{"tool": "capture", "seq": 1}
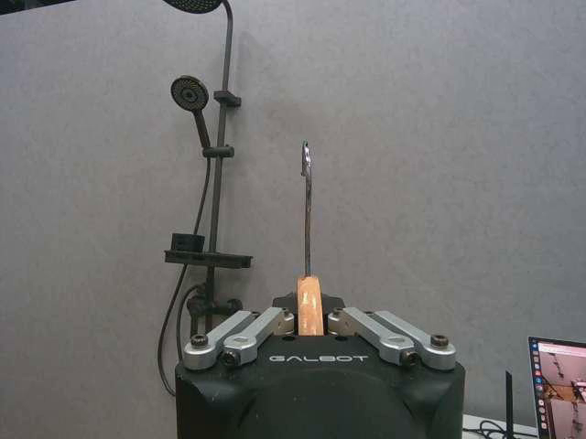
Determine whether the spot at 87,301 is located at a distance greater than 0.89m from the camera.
yep
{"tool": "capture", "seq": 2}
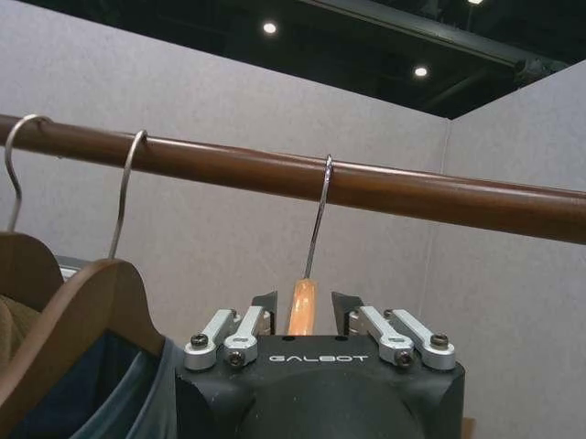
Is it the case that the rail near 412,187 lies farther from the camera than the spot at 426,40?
nope
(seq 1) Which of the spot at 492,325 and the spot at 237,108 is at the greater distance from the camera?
the spot at 237,108
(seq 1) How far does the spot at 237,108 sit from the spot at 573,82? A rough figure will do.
1.0m
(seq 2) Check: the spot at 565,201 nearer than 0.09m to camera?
nope
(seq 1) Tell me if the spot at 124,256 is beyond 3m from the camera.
nope
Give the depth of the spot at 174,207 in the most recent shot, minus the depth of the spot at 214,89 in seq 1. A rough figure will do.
0.5m
